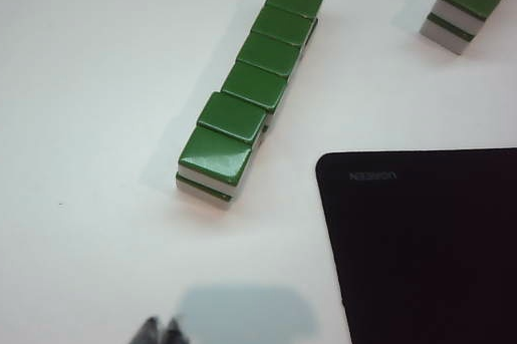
Taking its longest dimension, the tile at (x=279, y=24) measures about forty-four millimetres.
The z-distance from the camera to the tile at (x=279, y=24) is three hundred seventy millimetres.
